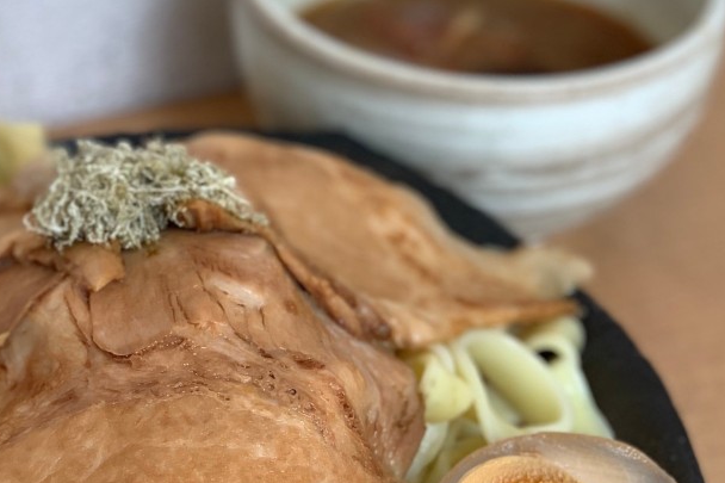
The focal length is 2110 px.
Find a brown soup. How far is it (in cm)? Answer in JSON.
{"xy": [478, 26], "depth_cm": 60.2}
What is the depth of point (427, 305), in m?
0.497
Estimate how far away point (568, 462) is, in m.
0.452
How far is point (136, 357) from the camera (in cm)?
44.5
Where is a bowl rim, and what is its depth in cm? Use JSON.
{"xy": [471, 82], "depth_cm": 53.6}
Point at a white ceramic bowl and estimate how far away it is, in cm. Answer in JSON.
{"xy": [481, 116], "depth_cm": 53.9}
